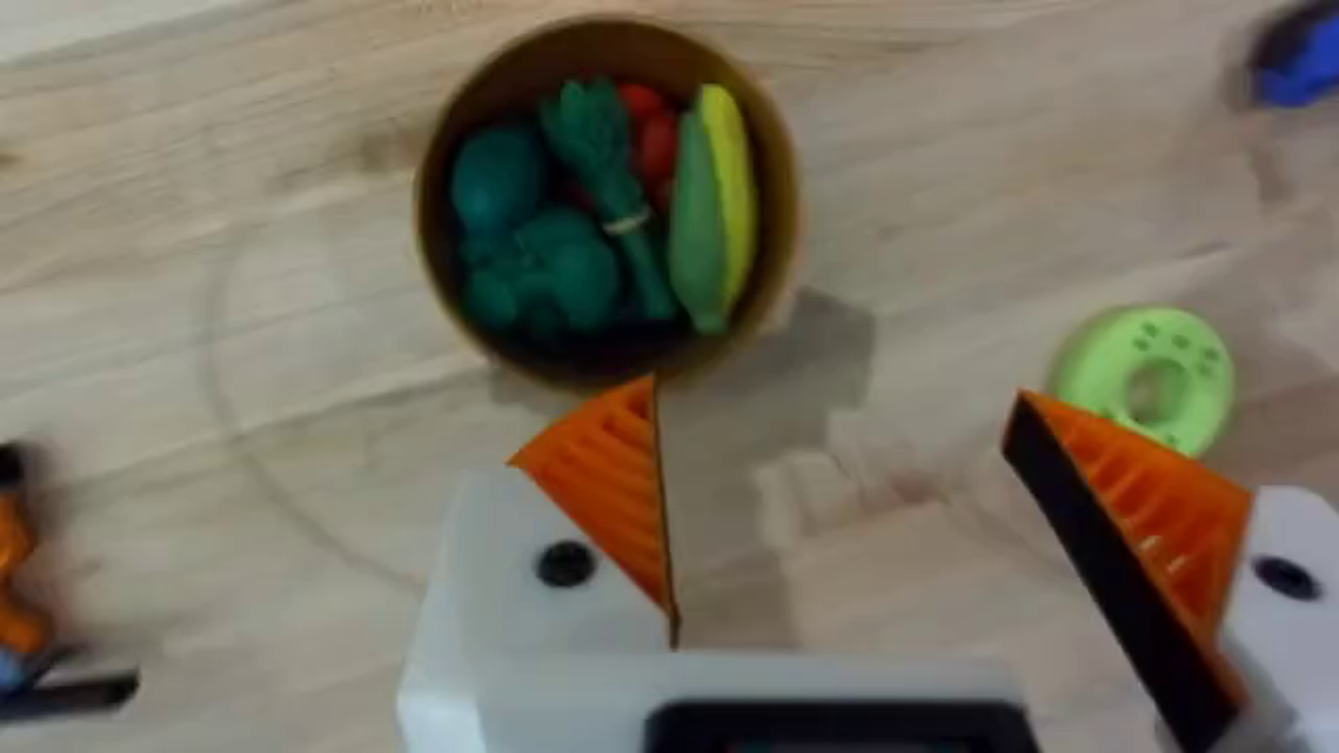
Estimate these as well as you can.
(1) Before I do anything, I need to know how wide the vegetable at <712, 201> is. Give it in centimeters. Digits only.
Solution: 3.3
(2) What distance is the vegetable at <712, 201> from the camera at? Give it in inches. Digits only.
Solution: 11.2
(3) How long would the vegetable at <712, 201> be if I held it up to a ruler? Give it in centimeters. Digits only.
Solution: 9.6
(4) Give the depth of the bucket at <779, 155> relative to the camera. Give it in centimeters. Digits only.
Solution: 29.5
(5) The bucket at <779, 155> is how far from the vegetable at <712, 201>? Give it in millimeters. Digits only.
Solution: 35
